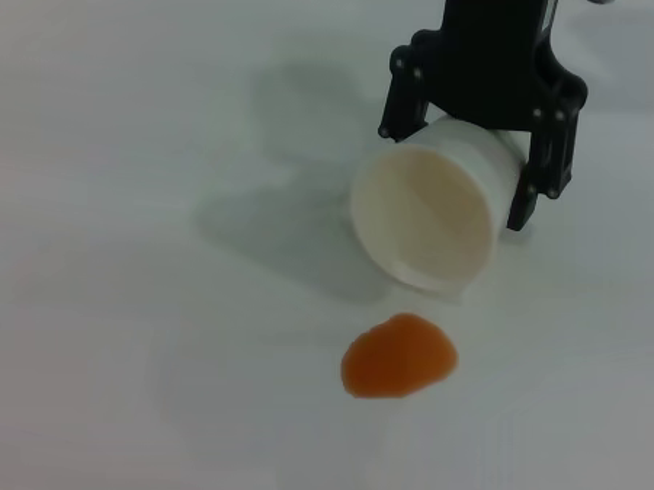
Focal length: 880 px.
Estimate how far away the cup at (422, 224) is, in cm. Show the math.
Actual size ≈ 8.1 cm
Endpoints: (406, 286), (451, 120)
Apparent size = √((451 − 406)² + (286 − 120)²) = 172 px
Depth = focal length × actual size / apparent size = 880 × 8.1 / 172 = 41.4 cm
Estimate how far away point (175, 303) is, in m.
0.404
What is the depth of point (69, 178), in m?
0.464
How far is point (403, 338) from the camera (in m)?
0.396
